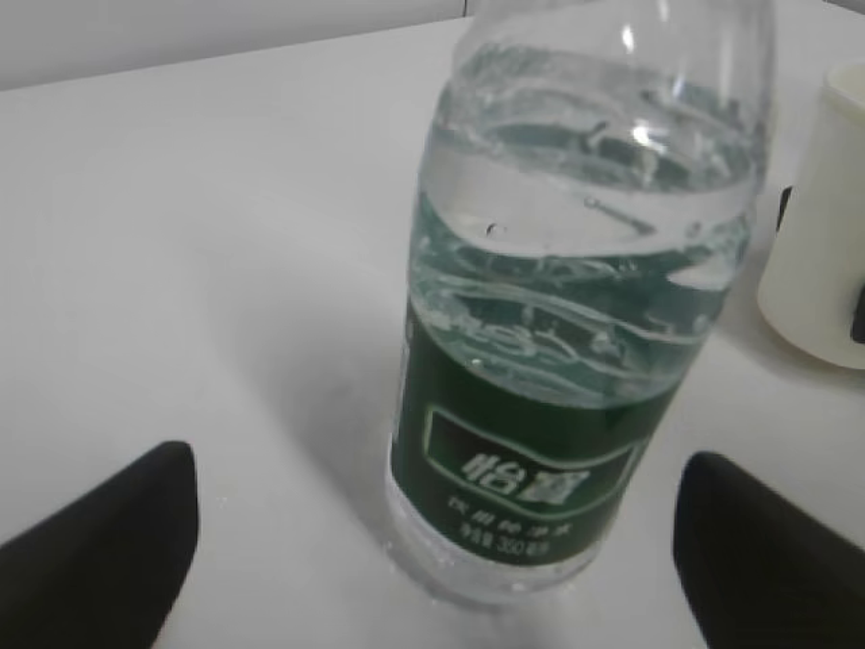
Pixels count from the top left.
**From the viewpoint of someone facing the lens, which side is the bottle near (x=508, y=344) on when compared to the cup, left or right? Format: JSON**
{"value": "right"}

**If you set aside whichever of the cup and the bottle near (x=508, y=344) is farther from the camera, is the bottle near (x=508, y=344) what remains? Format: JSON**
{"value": "yes"}

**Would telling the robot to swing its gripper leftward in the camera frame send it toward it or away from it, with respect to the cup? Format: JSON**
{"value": "away from it"}

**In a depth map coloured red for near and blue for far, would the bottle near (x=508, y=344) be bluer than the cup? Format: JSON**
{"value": "no"}

